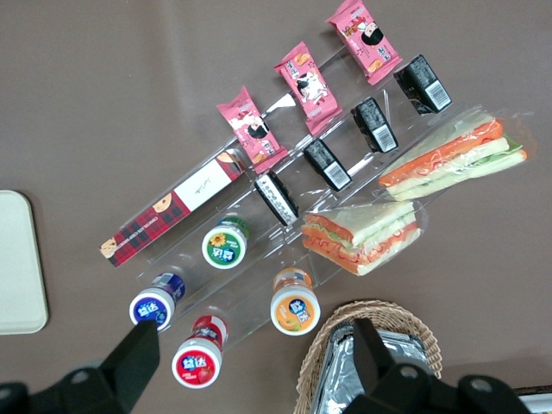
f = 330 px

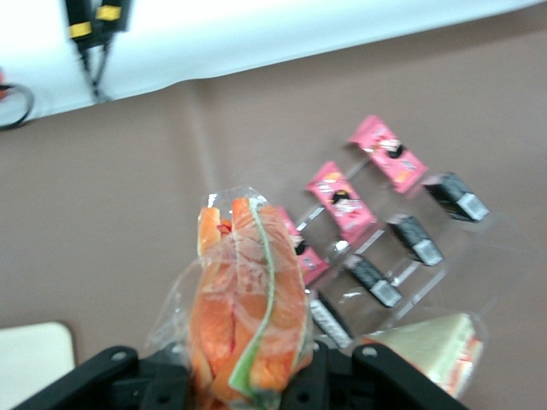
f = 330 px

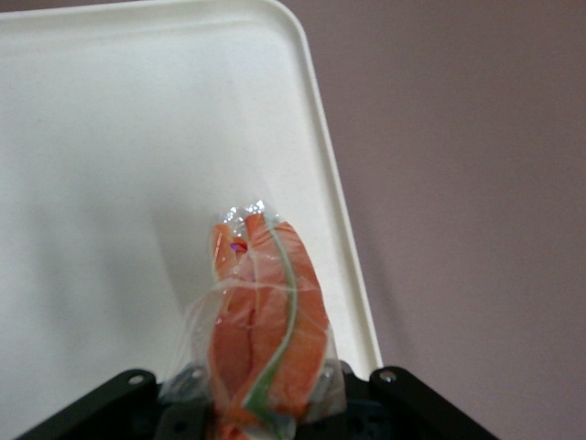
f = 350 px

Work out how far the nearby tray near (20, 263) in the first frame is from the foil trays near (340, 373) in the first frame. 589 mm
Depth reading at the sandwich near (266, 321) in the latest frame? 108 mm
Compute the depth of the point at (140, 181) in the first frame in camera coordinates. 574 mm
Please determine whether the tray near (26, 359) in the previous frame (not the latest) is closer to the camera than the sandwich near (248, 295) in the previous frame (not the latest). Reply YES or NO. NO
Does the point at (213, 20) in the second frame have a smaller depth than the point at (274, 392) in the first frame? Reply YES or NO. YES
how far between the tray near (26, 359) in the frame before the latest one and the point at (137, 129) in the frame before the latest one 447 mm
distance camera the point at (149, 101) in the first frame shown 554 mm
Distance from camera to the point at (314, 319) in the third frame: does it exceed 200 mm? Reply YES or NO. NO
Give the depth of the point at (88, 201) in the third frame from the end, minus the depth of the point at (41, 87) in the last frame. 389 mm
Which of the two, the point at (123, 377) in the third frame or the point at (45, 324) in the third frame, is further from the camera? The point at (45, 324) in the third frame
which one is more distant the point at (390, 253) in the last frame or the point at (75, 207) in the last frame The point at (390, 253) in the last frame
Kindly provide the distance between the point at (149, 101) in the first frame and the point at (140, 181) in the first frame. 137 mm
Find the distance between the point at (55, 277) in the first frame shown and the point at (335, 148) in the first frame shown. 554 mm
